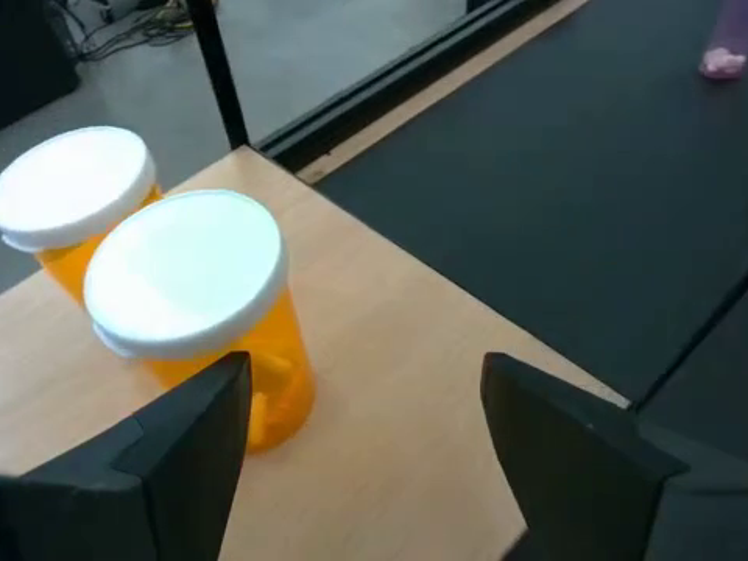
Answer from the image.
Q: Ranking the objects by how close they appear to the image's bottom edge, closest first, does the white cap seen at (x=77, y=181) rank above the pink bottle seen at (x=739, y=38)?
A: yes
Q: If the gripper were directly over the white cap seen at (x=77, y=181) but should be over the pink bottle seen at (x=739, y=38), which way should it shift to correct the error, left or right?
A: right
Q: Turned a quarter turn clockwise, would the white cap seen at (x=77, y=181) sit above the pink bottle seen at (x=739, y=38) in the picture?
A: yes
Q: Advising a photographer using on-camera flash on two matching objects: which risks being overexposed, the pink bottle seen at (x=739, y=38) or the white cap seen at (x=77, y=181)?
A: the white cap
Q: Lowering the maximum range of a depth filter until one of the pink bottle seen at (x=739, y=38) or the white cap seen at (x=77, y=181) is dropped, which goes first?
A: the pink bottle
